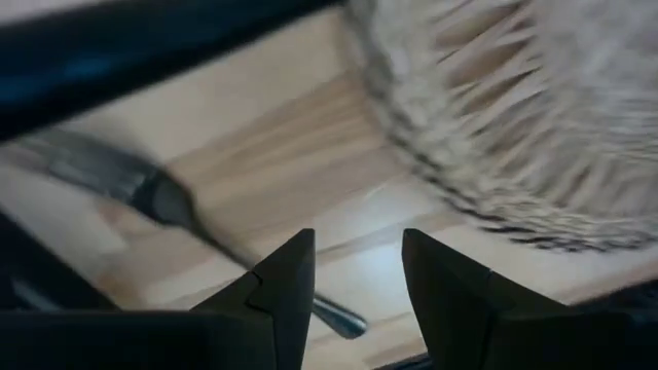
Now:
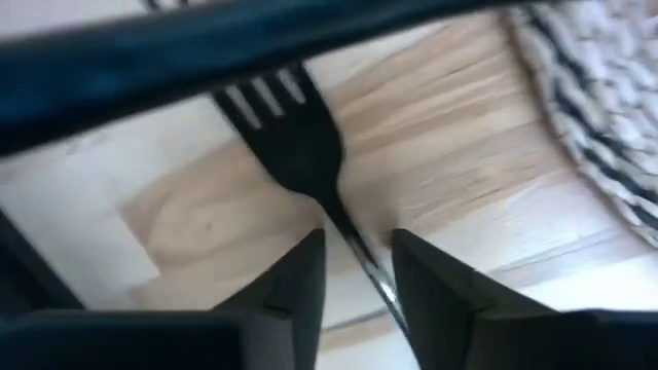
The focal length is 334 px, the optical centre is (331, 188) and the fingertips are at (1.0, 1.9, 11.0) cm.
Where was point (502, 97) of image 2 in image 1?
[361, 131]
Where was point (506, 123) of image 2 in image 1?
[365, 147]
